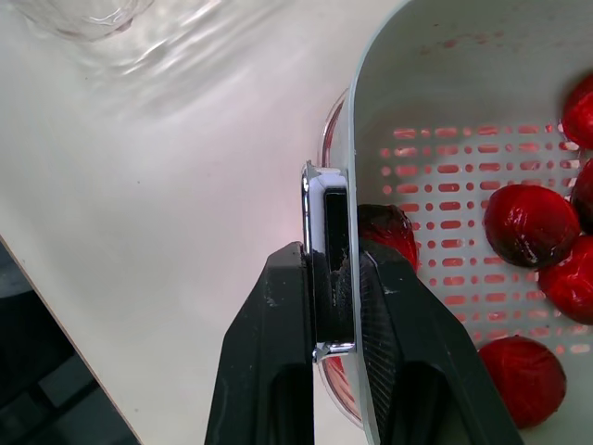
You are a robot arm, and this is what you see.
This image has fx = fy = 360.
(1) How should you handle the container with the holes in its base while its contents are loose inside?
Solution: Grip its edge firmly and keep it level so that nothing rolls out.
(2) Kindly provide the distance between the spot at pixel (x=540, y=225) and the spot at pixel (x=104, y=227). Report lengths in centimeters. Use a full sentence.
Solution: The spot at pixel (x=540, y=225) and the spot at pixel (x=104, y=227) are 21.2 cm apart.
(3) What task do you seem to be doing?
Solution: Moving a basket of round red items
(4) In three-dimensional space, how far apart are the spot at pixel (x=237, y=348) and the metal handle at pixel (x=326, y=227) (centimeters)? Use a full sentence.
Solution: distance from the spot at pixel (x=237, y=348) to the metal handle at pixel (x=326, y=227) is roughly 3.5 cm
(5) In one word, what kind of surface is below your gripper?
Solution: Table
